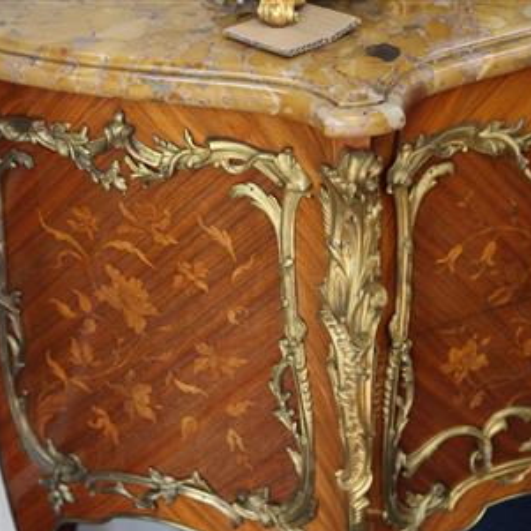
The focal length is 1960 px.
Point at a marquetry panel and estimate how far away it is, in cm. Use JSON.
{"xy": [152, 325], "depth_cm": 232.4}
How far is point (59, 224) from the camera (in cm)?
233.9
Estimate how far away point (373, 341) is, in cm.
215.0
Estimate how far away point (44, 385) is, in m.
2.477
